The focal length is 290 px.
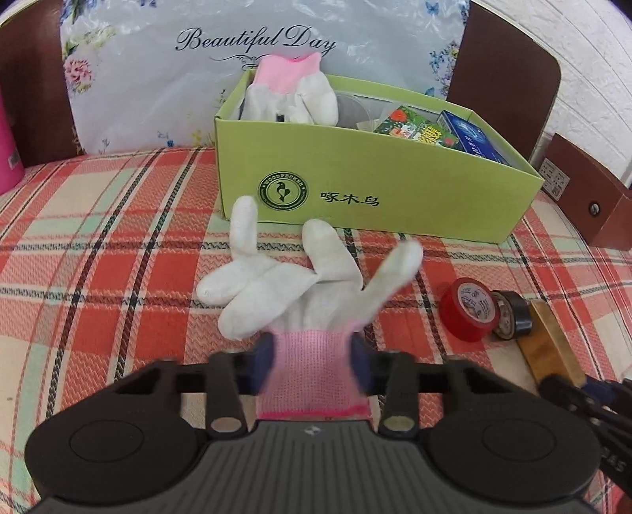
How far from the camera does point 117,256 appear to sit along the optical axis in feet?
0.622

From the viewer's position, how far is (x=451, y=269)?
23.2 cm

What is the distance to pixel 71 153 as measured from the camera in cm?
28.5

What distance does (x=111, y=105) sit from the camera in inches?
10.09

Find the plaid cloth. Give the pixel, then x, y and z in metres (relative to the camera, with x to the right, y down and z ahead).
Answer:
[99,277], at (-0.156, 0.007, 0.175)

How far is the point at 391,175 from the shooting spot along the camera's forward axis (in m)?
0.200

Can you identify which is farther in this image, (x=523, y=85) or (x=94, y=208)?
(x=523, y=85)

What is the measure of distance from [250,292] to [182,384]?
0.083 m

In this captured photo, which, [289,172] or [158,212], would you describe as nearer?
[289,172]

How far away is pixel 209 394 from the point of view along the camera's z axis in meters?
0.072

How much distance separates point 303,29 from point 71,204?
0.993 ft

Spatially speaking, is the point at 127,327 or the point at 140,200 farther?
the point at 140,200

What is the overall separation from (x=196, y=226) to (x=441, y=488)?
22.7cm

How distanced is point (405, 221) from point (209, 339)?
7.00 inches

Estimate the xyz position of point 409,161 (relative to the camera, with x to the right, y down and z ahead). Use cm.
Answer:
(6.9, -7.5, 19.0)

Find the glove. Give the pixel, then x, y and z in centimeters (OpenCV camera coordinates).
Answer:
(300, 293), at (-0.7, 1.5, 17.4)

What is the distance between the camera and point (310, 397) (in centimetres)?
14.0

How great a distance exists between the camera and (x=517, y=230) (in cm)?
29.2

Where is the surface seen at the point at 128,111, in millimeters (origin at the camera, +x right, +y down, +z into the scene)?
(-224, -191, 270)
